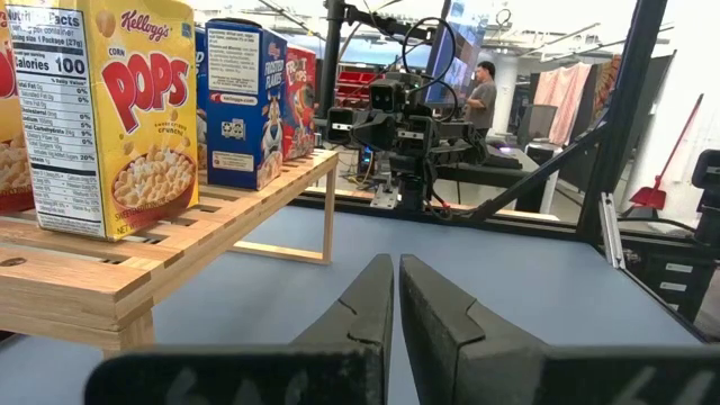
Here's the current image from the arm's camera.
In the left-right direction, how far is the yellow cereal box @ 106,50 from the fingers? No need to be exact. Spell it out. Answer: left twelve centimetres
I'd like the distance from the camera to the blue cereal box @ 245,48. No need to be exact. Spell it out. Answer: twenty-five centimetres
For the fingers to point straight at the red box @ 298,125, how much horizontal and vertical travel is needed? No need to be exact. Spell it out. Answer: left eight centimetres / up zero centimetres
